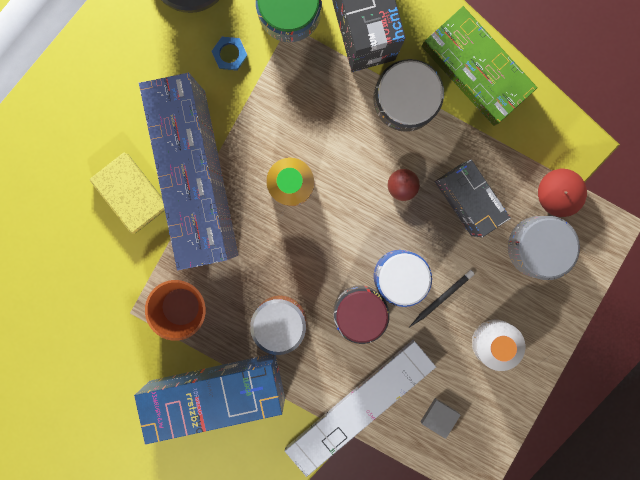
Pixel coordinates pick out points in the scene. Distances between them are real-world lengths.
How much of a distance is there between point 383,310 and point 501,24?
3.505ft

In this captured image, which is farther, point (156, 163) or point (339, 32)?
point (339, 32)

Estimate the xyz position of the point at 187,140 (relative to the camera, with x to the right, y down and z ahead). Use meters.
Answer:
(-0.144, -0.108, 2.095)

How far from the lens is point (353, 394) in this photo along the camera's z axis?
2.360 m

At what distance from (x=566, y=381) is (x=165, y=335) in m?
1.088

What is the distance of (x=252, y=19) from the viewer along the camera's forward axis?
2393 mm

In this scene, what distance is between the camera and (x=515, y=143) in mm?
2395

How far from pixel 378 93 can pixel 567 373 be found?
106.3 cm

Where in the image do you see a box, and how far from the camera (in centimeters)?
(188, 171), 209.6 centimeters

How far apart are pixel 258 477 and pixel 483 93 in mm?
551

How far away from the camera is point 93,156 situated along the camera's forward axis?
2.395 meters

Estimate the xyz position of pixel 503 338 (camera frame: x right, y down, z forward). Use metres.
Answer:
(0.217, 0.116, 2.279)

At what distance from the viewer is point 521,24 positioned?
3.202m

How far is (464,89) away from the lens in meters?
2.356

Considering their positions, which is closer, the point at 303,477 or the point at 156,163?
the point at 156,163

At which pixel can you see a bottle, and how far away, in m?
(290,181), 2.228 m

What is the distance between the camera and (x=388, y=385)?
2.360 m

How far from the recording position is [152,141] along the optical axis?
2.095m
